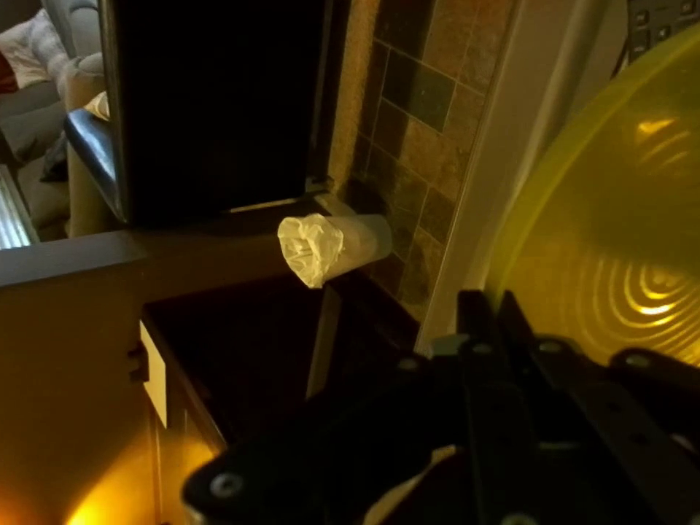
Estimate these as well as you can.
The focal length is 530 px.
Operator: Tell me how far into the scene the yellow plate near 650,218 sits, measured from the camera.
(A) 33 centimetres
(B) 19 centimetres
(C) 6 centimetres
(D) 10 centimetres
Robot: (B)
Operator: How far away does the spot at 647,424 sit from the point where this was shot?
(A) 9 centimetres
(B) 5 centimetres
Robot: (A)
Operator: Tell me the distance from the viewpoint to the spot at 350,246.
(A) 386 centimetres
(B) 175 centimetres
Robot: (B)
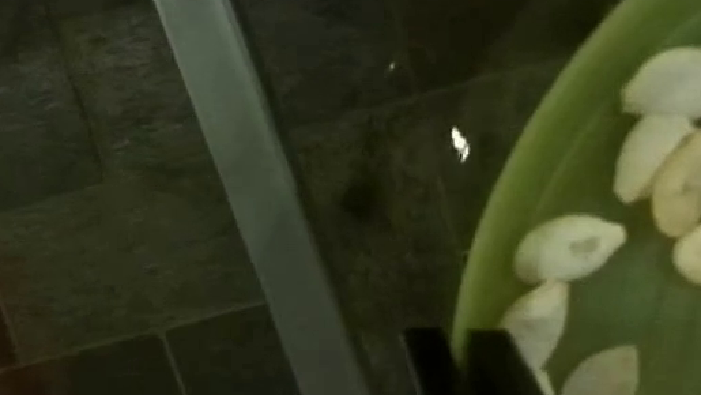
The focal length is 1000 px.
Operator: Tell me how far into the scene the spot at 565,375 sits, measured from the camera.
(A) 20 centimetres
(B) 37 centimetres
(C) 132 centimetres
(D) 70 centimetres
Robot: (A)
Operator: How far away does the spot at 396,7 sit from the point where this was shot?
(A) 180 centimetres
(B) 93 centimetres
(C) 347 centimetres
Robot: (B)
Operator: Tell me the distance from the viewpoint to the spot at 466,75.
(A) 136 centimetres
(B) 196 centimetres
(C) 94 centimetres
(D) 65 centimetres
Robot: (C)
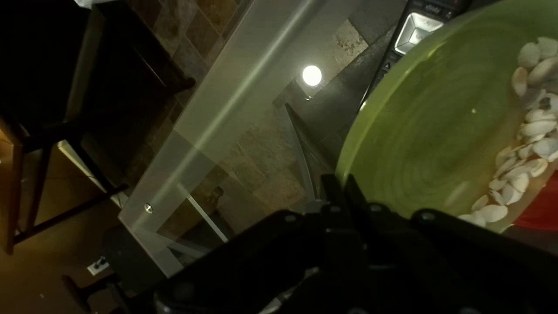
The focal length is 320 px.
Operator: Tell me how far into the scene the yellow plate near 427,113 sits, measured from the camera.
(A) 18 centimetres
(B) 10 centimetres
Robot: (A)
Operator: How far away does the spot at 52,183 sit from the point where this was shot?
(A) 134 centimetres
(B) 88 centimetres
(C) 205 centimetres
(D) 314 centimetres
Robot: (C)
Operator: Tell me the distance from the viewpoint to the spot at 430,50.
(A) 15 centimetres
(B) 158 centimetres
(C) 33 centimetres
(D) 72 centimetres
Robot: (A)
